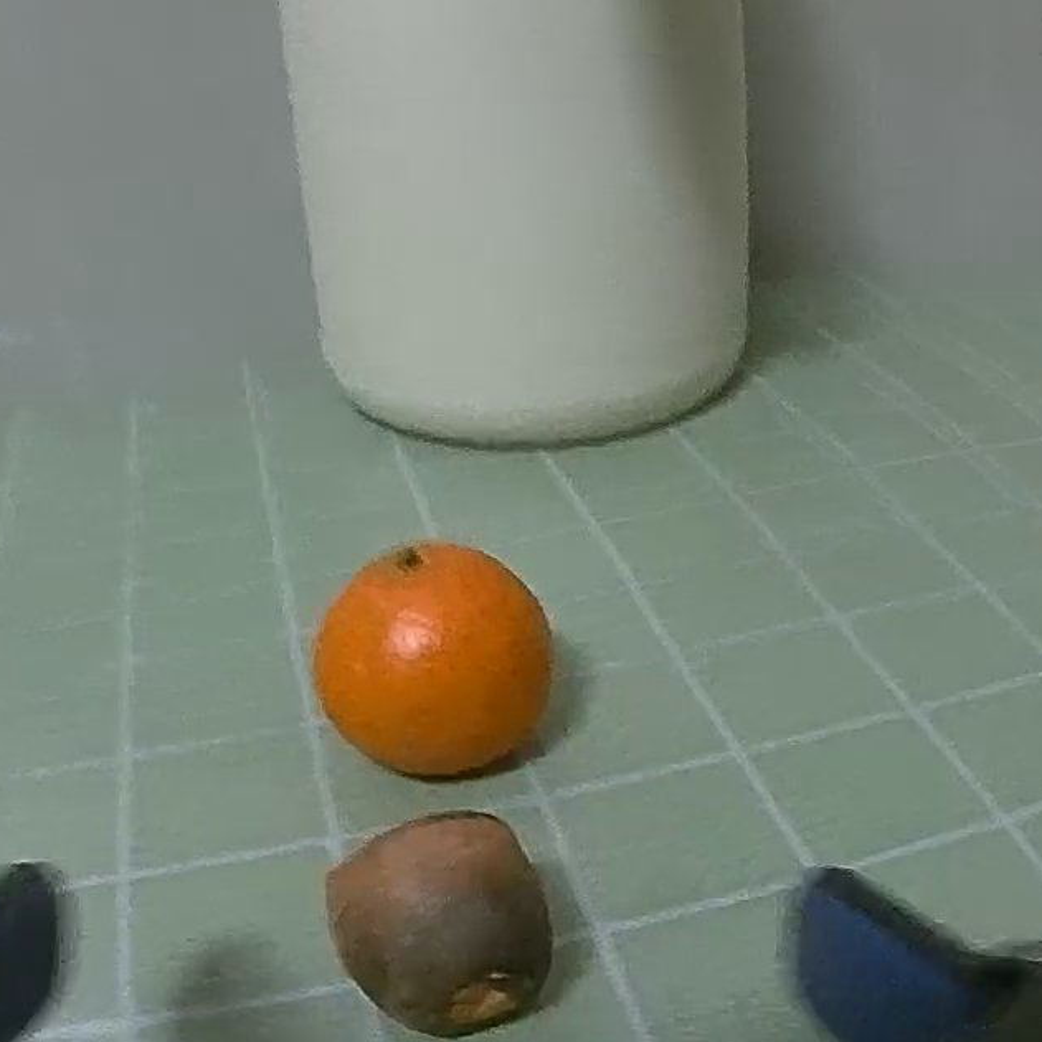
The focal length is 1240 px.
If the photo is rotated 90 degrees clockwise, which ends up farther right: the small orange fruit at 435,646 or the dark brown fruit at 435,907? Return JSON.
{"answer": "the small orange fruit"}

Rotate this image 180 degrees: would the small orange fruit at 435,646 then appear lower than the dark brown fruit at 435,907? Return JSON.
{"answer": "yes"}

